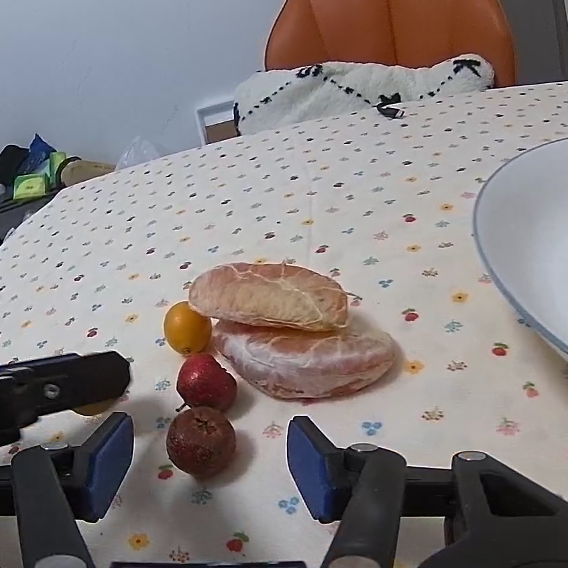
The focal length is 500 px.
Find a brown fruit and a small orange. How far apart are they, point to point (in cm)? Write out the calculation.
Brown fruit: pixel (200, 443), depth ≈ 17.3 cm
Small orange: pixel (188, 331), depth ≈ 23.4 cm
Difference across the image ≈ 3.7 cm
Depth difference = 23.4 - 17.3 = 6.1 cm
Total distance = √(difference across the image² + depth difference²) = √(3.7² + 6.1²) = 7.1 cm
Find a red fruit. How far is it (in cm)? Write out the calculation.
Pixel: (203, 383)
Opposite edges: (177, 376), (236, 386)
Span in the image = √((236 - 177)² + (386 - 376)²) = 60 px
Actual span ≈ 2.4 cm
Distance from the camera = focal length × actual span / span in the image = 500 × 2.4 / 60 = 20.0 cm
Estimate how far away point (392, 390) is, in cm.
18.3
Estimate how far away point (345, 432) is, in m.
0.176
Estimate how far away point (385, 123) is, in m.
0.419
